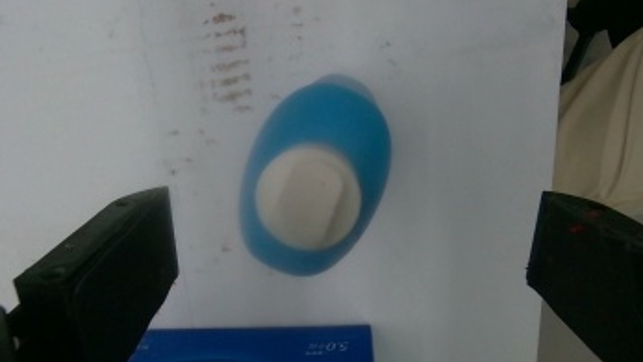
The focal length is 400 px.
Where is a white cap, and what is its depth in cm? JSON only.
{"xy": [308, 192], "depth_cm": 11.8}
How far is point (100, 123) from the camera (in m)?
0.32
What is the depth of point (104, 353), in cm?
6.8
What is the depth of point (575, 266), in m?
0.08
